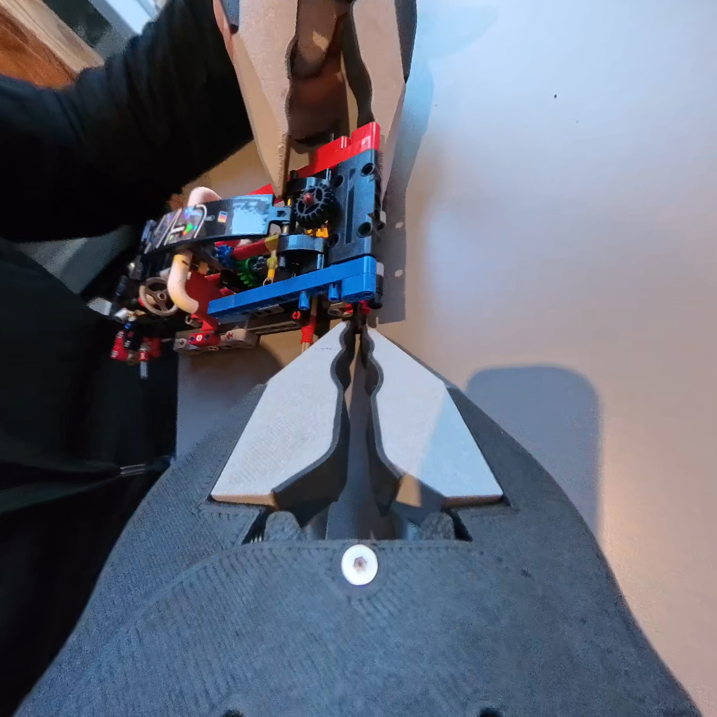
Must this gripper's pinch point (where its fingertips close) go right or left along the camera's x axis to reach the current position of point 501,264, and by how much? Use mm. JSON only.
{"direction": "right", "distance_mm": 70}

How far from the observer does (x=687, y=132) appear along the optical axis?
125mm

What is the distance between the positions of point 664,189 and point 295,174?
163 millimetres

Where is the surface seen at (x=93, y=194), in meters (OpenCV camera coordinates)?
(-0.267, -0.165, 0.303)

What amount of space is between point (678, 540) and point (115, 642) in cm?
14.5

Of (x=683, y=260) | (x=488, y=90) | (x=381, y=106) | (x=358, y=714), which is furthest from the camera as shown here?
(x=488, y=90)

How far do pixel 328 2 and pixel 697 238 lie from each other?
209mm

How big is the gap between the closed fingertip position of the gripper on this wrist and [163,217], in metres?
0.126

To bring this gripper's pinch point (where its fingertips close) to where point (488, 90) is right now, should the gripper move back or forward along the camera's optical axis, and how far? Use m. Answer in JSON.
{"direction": "forward", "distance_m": 0.026}

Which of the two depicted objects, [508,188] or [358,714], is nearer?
[358,714]

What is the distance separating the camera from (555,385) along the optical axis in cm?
12.1

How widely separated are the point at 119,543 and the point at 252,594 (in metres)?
0.031

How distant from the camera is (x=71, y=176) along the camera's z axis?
284 millimetres

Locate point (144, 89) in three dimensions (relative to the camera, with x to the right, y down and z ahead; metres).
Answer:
(-0.179, -0.225, 0.252)

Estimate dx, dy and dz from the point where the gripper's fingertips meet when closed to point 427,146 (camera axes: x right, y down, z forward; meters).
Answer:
(0.043, -0.118, 0.035)

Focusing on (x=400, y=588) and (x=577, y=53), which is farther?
(x=577, y=53)

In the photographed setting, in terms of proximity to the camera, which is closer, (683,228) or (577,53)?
(683,228)

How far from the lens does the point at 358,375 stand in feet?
0.538

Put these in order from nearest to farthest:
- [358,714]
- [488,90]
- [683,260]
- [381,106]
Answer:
[358,714] → [683,260] → [381,106] → [488,90]

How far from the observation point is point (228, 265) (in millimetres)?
176

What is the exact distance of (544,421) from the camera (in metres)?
0.120

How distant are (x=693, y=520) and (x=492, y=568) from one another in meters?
0.096

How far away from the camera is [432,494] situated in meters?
0.065

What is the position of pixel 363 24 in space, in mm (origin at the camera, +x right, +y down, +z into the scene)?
(2, -163, 147)

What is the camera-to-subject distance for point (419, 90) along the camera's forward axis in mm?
205

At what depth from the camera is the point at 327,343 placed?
0.117 meters

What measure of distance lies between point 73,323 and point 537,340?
348 millimetres
